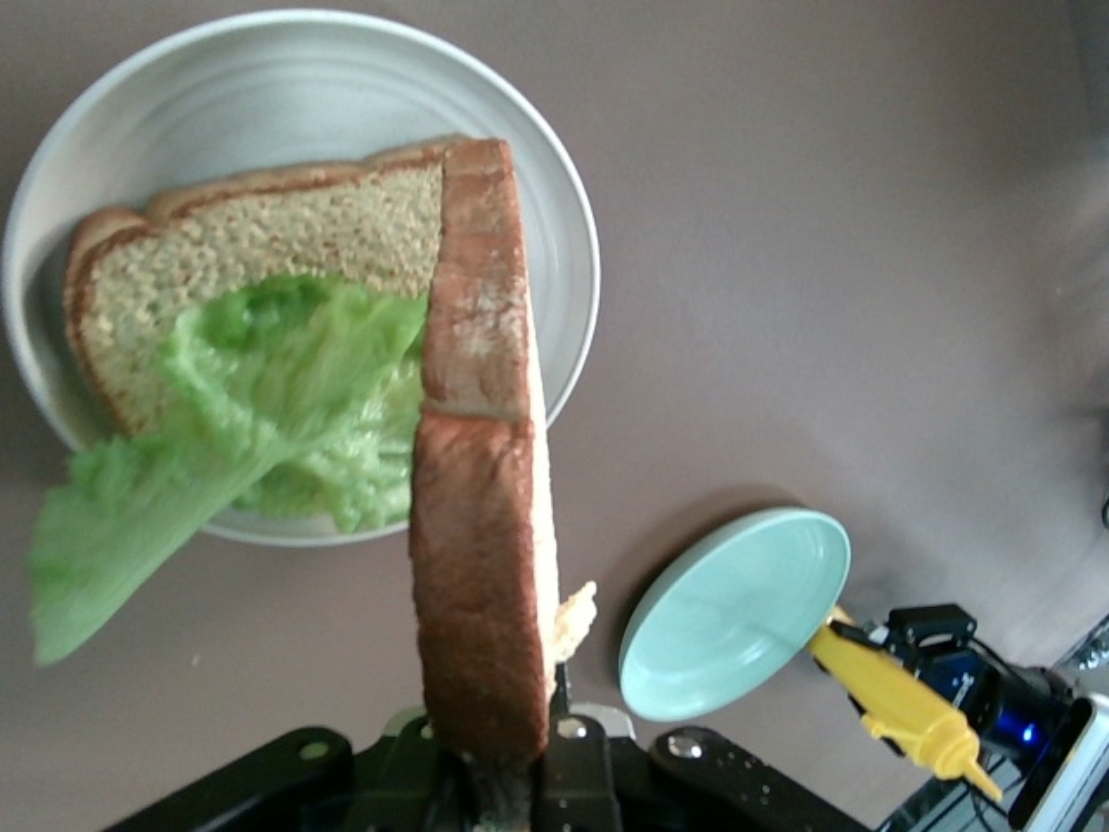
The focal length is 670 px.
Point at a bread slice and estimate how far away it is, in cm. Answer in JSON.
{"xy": [359, 221], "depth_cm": 22.7}
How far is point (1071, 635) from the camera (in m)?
1.051
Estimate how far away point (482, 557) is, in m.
0.089
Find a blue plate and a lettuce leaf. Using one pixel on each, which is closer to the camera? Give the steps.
Blue plate: pixel (745, 598), depth: about 51.4 cm
Lettuce leaf: pixel (274, 364), depth: about 22.8 cm
Comparison: 22.8 < 51.4
Answer: lettuce leaf
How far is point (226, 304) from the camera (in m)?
0.220
